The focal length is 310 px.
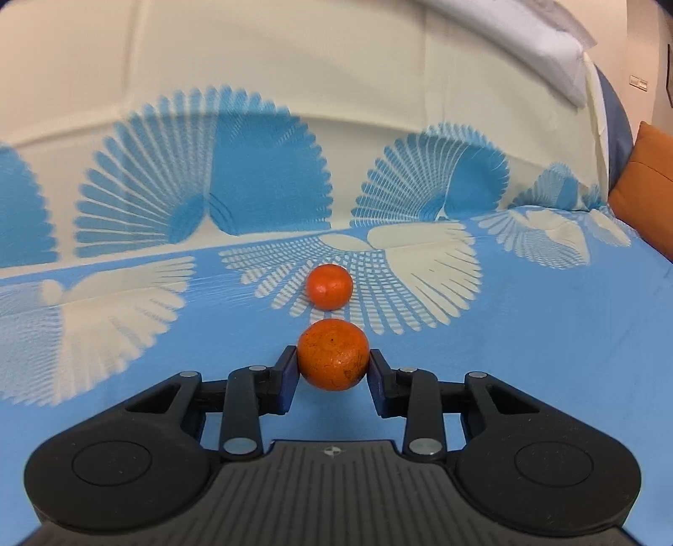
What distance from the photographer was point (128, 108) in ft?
0.674

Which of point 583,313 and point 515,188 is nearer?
point 583,313

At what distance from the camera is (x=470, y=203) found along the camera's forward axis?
410 mm

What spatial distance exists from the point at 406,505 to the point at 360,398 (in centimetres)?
13.0

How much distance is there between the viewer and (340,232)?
0.313 metres

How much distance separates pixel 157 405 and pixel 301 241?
233 mm

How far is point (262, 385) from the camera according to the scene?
0.316ft

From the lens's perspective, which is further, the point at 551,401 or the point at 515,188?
the point at 515,188

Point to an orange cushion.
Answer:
(644,184)

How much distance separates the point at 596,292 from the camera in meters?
0.276

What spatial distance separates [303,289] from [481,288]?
0.515 ft

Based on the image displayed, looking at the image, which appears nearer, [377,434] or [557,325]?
[377,434]

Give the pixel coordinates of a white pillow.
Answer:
[564,55]

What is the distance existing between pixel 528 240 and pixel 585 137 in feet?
1.436

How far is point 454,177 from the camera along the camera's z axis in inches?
14.86

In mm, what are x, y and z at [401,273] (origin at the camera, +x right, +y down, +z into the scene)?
(58, -8, 265)

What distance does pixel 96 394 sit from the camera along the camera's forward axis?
0.141 m

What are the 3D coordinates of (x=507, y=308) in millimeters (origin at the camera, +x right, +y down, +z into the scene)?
(148, 22, 241)

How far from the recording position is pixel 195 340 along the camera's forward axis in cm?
18.7

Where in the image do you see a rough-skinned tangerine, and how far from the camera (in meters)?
(333, 354), 0.126 meters
